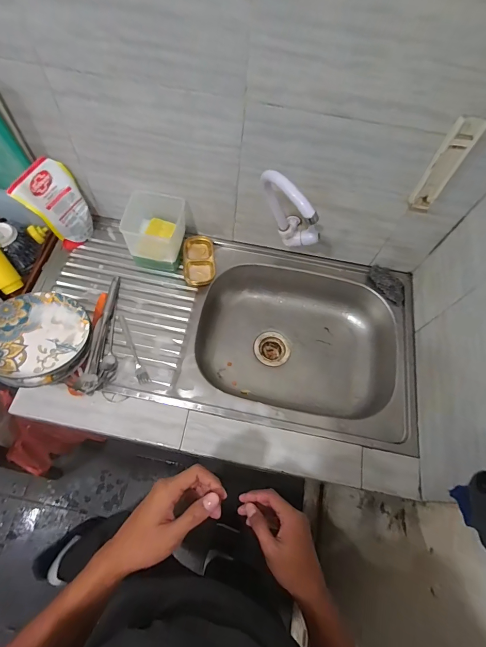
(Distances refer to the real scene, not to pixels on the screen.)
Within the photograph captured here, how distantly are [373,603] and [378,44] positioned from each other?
1134mm

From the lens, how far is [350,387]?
0.908 meters

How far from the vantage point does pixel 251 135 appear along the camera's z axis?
0.694 meters

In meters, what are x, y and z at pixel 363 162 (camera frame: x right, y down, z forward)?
(0.239, -0.321, 0.691)

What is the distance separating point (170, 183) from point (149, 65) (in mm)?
260

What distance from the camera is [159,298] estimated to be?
2.921 ft

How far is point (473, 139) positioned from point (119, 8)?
635mm

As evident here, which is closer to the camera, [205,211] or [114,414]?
[114,414]

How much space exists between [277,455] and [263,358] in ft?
1.015

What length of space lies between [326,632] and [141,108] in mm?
904

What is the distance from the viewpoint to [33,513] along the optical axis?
4.225 ft

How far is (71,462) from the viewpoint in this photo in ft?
4.443

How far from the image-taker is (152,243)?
85.0 centimetres

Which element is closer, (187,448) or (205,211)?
(187,448)

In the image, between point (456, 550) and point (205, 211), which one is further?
point (205, 211)

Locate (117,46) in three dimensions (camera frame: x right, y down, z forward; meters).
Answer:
(-0.222, -0.488, 0.590)

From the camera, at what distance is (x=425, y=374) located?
2.589ft

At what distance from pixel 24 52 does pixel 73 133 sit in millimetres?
153

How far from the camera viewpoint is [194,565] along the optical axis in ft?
4.032

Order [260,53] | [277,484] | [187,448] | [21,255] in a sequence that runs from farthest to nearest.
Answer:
[277,484], [21,255], [187,448], [260,53]

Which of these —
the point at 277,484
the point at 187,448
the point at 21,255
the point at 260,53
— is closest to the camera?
the point at 260,53

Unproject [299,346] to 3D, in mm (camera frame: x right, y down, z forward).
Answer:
(161, 66, 983)

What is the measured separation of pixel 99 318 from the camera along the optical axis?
0.826 meters
